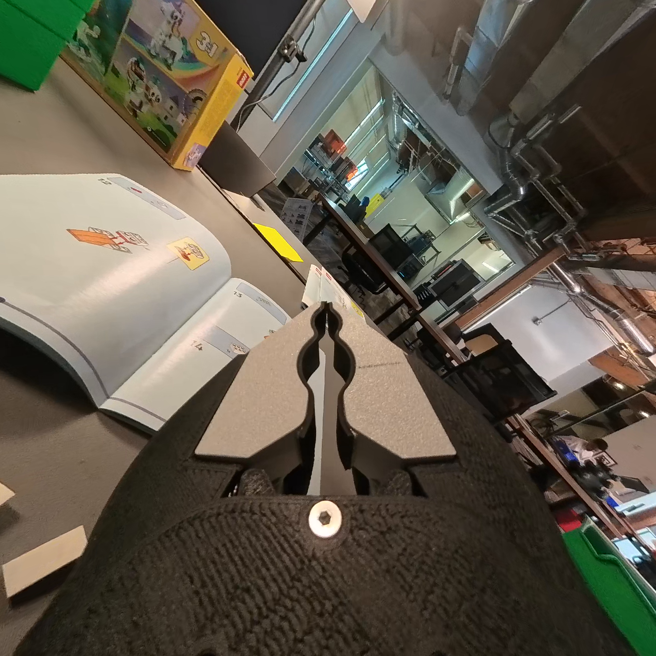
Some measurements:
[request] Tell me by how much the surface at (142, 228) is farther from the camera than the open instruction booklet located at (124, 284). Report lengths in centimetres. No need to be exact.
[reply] 4 cm
